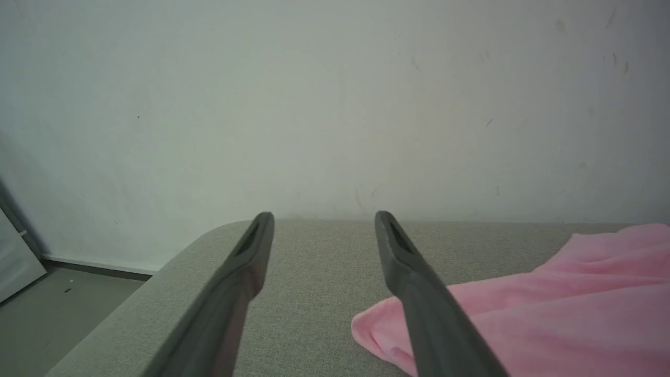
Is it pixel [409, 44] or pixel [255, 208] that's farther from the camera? Pixel [255, 208] lies farther out.
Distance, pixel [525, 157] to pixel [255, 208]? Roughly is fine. It's about 50 centimeters.
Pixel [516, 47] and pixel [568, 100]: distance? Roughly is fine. My estimate is 11 centimeters.
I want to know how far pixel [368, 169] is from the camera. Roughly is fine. That's 46 centimeters.
